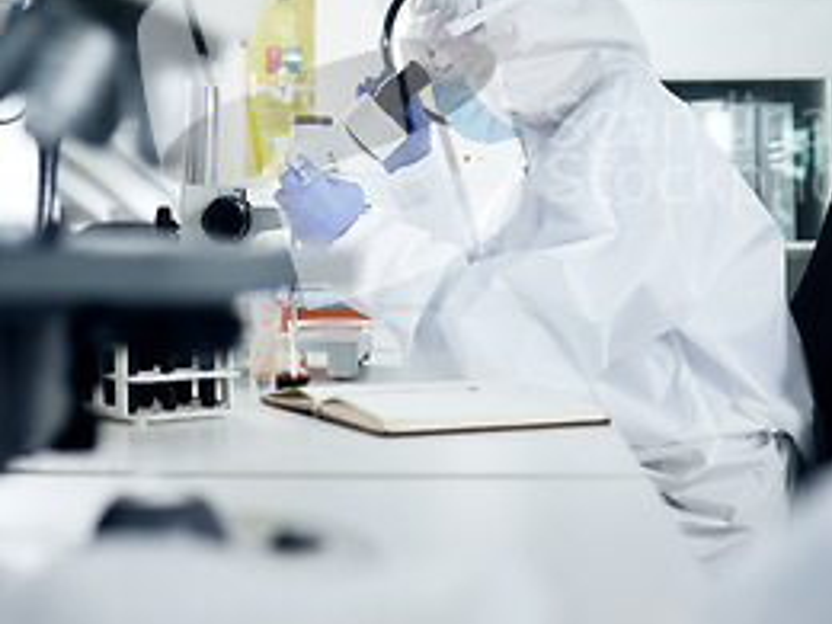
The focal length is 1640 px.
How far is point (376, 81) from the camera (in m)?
2.800
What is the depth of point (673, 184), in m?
2.411
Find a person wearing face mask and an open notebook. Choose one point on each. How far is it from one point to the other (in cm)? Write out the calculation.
Person wearing face mask: at (587, 235), depth ≈ 229.6 cm
Open notebook: at (440, 408), depth ≈ 204.8 cm
Offset in the image plane ≈ 28.0 cm
Depth offset = 229.6 − 204.8 = 24.8 cm
Distance = √(offset in the image plane² + depth offset²) = √(28.0² + 24.8²) = 37.4 cm
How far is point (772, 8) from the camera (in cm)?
330.5
